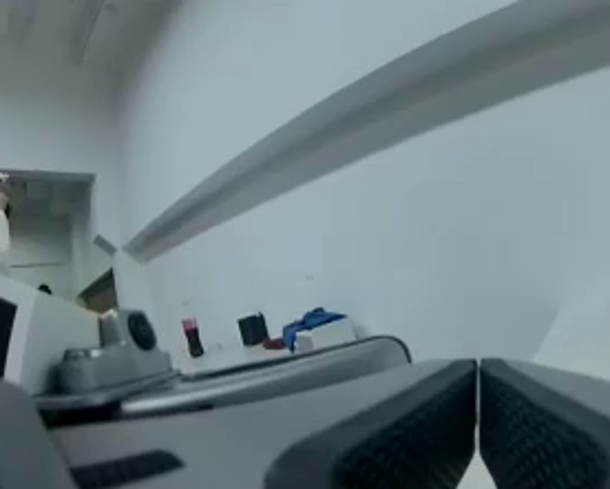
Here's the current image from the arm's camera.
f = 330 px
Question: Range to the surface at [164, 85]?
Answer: ~220.8 centimeters

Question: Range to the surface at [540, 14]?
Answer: ~52.3 centimeters

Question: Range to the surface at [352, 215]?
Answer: ~114.3 centimeters

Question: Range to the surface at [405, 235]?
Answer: ~98.2 centimeters

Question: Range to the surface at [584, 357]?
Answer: ~39.9 centimeters

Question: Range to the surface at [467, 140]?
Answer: ~79.5 centimeters

